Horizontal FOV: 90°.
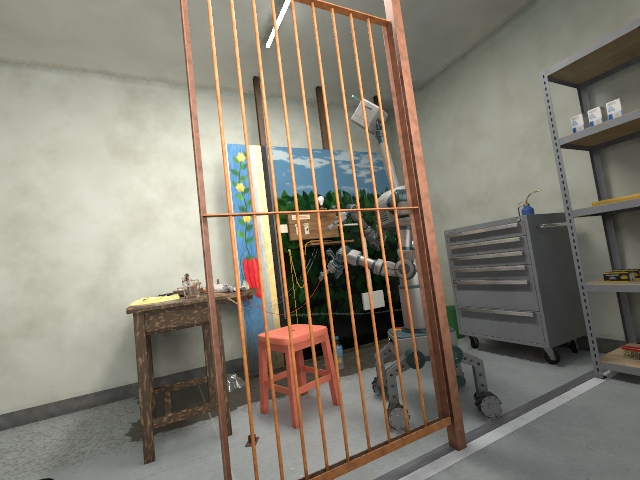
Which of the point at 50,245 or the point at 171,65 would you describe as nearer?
the point at 50,245

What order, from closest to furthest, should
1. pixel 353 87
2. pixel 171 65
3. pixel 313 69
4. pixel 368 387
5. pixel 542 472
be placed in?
pixel 542 472 < pixel 368 387 < pixel 171 65 < pixel 313 69 < pixel 353 87

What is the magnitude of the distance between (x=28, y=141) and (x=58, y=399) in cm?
184.8

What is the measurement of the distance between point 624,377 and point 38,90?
13.945 ft

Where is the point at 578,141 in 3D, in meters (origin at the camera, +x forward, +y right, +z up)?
(1.957, 1.568, 0.598)

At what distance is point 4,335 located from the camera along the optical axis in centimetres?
215.4

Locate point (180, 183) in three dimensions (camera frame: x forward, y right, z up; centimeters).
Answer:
(276.3, -119.5, 48.4)

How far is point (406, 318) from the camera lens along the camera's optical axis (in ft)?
5.686

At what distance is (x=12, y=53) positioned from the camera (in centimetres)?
227.5

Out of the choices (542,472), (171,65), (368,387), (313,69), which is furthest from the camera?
(313,69)

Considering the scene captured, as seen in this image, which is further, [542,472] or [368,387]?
[368,387]

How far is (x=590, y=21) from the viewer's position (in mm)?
2090

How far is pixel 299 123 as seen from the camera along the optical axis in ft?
10.992

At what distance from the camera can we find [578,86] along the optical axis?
213.2 centimetres

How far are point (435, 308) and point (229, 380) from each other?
1.700m

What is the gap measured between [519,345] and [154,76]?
12.101 feet

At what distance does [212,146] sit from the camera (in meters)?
2.923

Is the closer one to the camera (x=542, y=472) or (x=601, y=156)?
(x=542, y=472)

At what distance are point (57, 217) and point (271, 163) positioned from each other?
215.0 cm

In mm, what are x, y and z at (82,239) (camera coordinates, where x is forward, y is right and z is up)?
(2409, -1774, 4)

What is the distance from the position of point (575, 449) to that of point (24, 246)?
329.4cm

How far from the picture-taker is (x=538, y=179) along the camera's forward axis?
96.09 inches

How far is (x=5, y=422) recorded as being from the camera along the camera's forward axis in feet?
6.880
